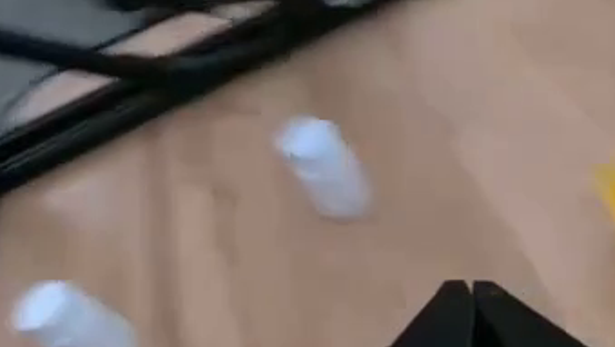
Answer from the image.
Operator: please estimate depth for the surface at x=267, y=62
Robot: Roughly 0.618 m from the viewpoint.
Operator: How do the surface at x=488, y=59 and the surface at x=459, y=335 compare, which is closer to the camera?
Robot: The surface at x=459, y=335, by the look of it.
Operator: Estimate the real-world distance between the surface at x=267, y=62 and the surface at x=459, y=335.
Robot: Somewhere around 0.560 m.
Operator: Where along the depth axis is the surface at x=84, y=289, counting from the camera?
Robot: Somewhere near 0.508 m.
